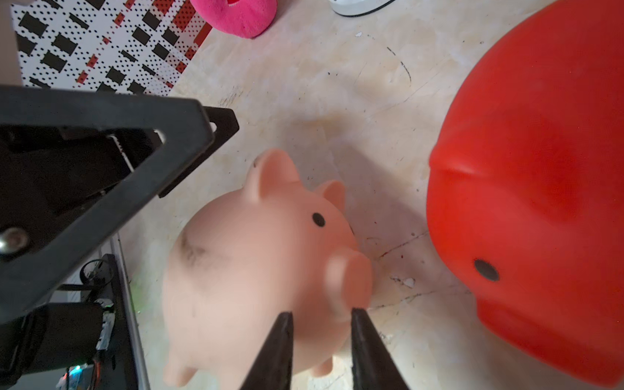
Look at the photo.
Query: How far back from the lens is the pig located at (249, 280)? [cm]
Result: About 9.8 centimetres
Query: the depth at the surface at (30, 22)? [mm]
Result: About 365 millimetres
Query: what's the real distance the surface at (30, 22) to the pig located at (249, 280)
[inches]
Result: About 21.1 inches
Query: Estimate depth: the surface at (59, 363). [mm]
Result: About 267 millimetres
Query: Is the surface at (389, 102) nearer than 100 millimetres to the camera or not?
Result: No
